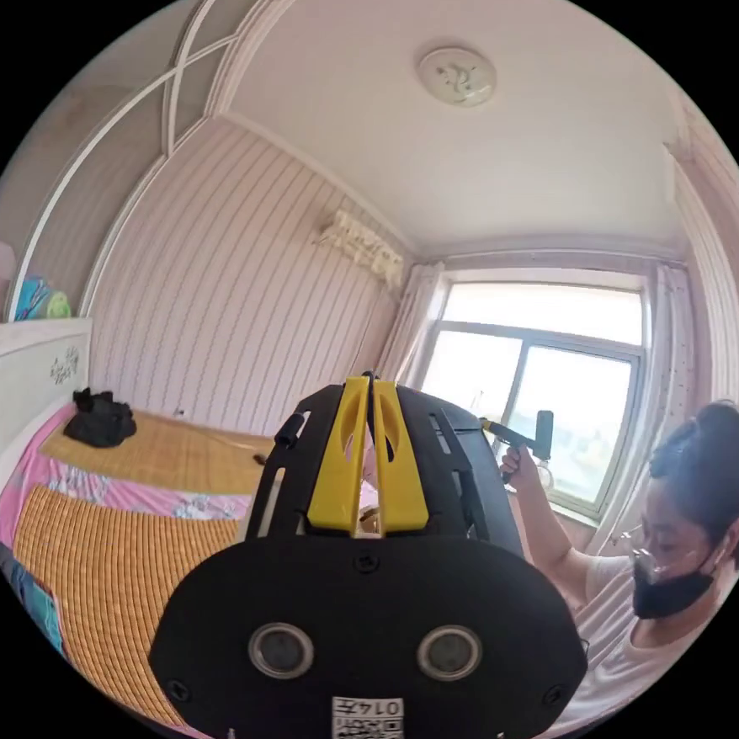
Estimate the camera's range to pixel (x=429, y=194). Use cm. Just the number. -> 173.5
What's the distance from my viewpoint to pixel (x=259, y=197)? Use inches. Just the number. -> 58.4
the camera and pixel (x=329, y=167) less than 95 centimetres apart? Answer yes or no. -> no
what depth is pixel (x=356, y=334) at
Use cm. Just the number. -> 242.9
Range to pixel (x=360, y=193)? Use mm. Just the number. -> 1938
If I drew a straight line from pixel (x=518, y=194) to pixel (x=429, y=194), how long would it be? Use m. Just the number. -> 0.778
